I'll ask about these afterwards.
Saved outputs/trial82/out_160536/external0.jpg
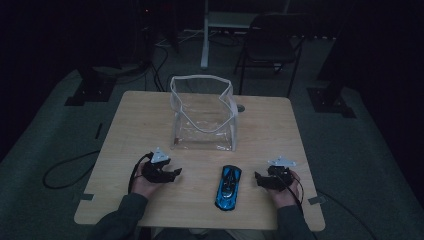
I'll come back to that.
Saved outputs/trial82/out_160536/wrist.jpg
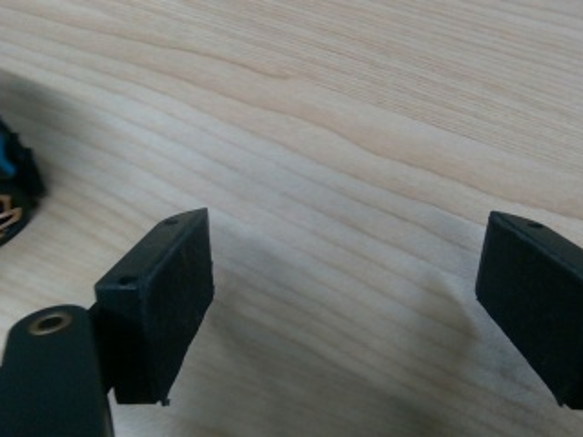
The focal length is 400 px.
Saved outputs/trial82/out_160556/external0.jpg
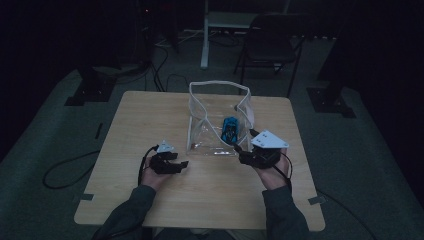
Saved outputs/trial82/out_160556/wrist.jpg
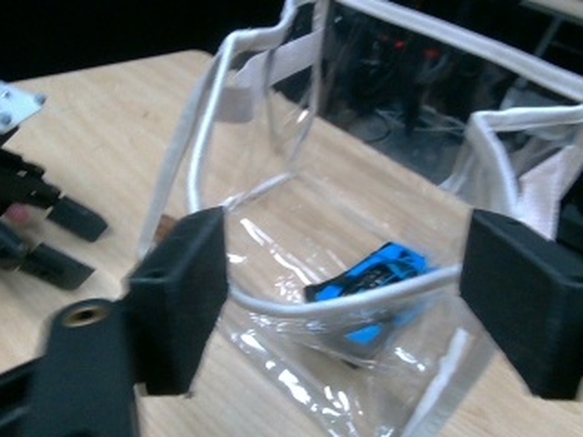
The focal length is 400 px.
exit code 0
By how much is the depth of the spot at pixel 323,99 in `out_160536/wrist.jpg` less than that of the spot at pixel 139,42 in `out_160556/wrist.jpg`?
49.2 inches

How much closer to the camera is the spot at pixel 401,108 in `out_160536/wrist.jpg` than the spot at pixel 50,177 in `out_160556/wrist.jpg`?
9.8 inches

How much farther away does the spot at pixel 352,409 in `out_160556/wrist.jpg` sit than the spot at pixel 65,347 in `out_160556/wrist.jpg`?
around 8.3 inches

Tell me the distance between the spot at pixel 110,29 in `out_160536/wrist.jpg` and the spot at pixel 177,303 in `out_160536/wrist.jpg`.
around 5.2 inches

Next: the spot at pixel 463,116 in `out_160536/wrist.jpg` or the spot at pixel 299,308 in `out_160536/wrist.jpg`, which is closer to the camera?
the spot at pixel 299,308 in `out_160536/wrist.jpg`

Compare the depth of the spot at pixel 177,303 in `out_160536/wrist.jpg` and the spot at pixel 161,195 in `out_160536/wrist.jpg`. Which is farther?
the spot at pixel 161,195 in `out_160536/wrist.jpg`

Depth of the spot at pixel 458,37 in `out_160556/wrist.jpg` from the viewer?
around 10.9 inches

